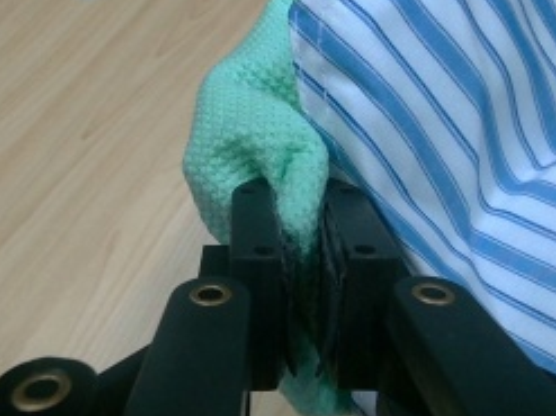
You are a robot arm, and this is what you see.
Query: I want to know how far the spot at (550, 223) is from the camera. Use cm.
Result: 9.9 cm.
Query: What is the distance between the camera and the green waffle cloth at pixel (259, 145)? Use cm.
Result: 9.0 cm.
Query: Looking at this photo, what's the depth of the spot at (64, 268)? Use cm.
Result: 26.3 cm.
Query: is the spot at (7, 5) more distant from the lens than the spot at (374, 286)
(yes/no)
Result: Yes.
Query: which is deeper the spot at (34, 5) or the spot at (485, 160)
Result: The spot at (34, 5).
